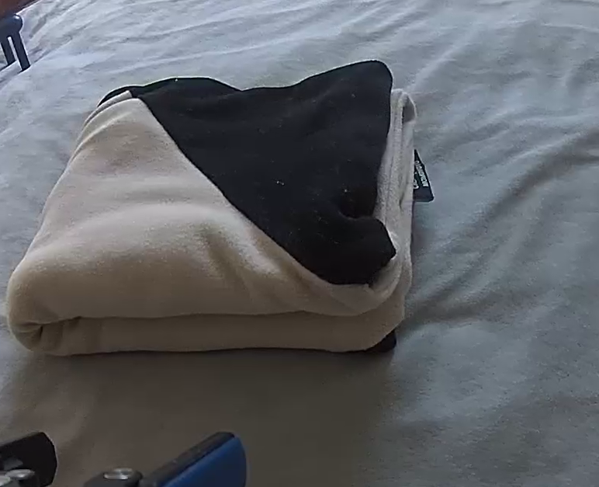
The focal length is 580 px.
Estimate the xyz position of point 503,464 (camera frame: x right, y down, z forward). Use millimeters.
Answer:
(75, 84, 197)

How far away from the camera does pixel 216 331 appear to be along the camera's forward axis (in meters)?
0.244

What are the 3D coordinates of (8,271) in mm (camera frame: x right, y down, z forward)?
(-178, 12, 317)

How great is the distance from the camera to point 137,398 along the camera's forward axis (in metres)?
0.247

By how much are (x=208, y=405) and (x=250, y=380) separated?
0.070 feet

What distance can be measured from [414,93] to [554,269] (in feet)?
0.510

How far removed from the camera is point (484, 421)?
0.691 feet

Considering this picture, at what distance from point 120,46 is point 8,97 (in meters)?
0.112

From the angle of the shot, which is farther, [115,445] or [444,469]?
[115,445]

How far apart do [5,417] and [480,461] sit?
8.87 inches

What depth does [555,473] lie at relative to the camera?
0.190 m

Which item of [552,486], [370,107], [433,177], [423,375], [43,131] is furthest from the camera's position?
[43,131]

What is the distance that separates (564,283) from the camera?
24.1cm

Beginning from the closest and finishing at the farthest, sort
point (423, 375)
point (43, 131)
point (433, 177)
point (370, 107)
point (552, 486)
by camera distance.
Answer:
1. point (552, 486)
2. point (423, 375)
3. point (370, 107)
4. point (433, 177)
5. point (43, 131)

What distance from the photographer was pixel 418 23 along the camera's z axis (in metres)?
0.410

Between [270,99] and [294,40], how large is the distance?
129 mm

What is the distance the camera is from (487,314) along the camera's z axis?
241mm

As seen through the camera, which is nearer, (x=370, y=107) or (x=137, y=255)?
(x=137, y=255)

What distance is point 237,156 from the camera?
27.3cm

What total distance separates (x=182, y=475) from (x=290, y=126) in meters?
0.203

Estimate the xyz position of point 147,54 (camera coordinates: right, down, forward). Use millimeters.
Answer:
(-131, -155, 451)

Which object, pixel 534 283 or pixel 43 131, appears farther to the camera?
pixel 43 131

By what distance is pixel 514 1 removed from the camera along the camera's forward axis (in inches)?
16.47
